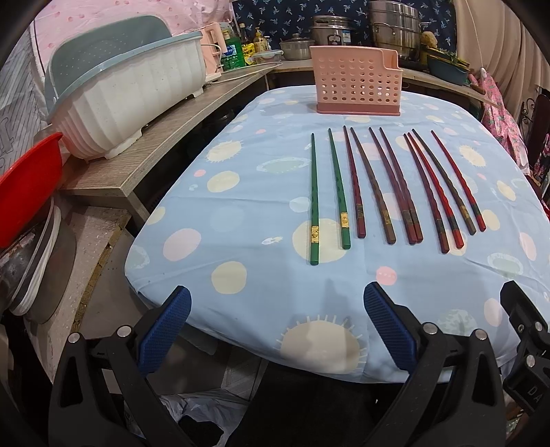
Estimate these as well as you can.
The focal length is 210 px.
Between the surface at (365, 248) and the cloth near (241, 213), the one that comes first in depth is the surface at (365, 248).
The camera depth at the surface at (333, 297) is 15.8 cm.
The camera sees the surface at (406, 233) at a depth of 18.1 cm.
Measured point to point, the surface at (306, 361) and the cloth near (241, 213) are 16.6 cm apart.
Of the surface at (306, 361) and the surface at (379, 322), the camera is closer to the surface at (379, 322).
In the real scene, the surface at (365, 248) and the surface at (321, 193) are separated by 8.4 cm, point to point.
Comparing how far the surface at (250, 74) and the surface at (321, 193) are from the camera, the farther is the surface at (250, 74).
